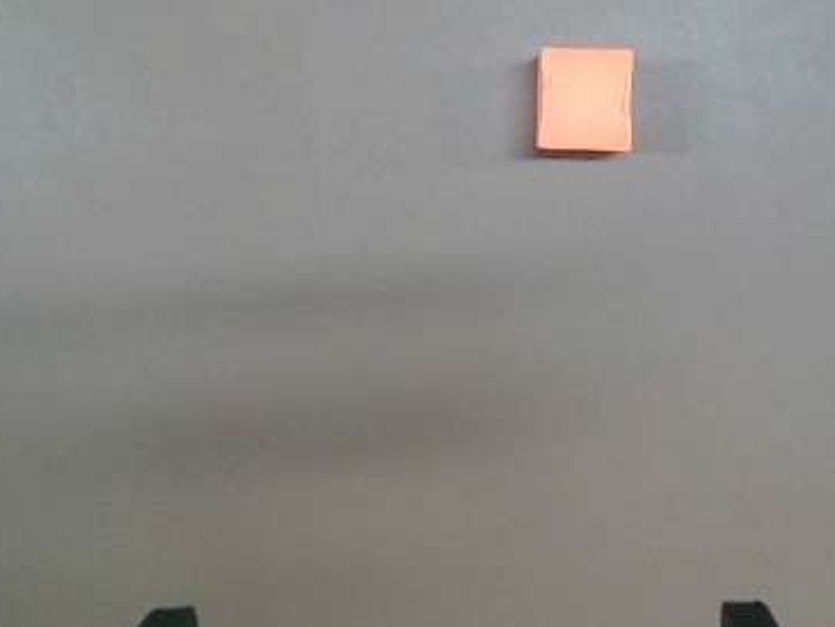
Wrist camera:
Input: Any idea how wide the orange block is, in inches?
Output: 2.3 inches
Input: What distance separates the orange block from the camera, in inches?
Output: 22.2 inches
